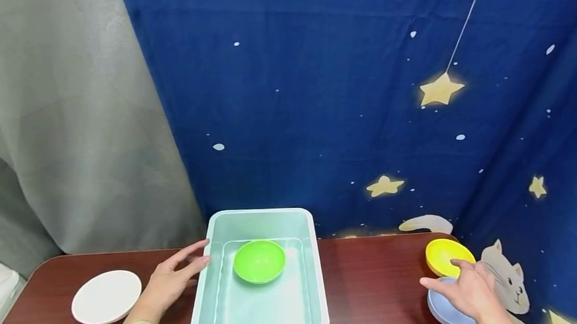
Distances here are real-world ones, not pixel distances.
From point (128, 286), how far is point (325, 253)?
0.421 meters

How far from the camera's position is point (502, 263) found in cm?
60.0

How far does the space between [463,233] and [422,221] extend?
4.73 inches

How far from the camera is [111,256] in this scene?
0.737 metres

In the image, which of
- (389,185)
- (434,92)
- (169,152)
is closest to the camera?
(434,92)

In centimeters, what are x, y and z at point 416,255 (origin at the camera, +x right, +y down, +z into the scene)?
(32.7, 26.5, 75.4)

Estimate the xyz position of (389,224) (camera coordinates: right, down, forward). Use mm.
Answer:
(252, 173, 748)

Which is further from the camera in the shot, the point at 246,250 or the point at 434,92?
the point at 246,250

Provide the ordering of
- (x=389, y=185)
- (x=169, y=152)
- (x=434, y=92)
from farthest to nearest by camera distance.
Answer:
1. (x=389, y=185)
2. (x=169, y=152)
3. (x=434, y=92)

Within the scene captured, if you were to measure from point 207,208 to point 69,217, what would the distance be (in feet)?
0.889

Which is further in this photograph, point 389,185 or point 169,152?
point 389,185

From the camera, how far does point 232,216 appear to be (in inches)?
26.31

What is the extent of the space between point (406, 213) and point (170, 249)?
22.39 inches

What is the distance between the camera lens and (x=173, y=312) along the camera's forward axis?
647 mm

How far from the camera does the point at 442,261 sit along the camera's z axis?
2.202ft

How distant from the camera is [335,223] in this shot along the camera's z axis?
72.3 cm

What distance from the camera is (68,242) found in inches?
28.43

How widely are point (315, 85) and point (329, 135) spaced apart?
103mm

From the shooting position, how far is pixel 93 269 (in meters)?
0.694

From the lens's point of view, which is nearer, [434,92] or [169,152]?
[434,92]

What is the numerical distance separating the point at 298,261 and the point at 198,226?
0.784 ft

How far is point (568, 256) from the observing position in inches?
17.78

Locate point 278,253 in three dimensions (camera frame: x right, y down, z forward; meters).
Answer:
(-0.021, 0.223, 0.671)
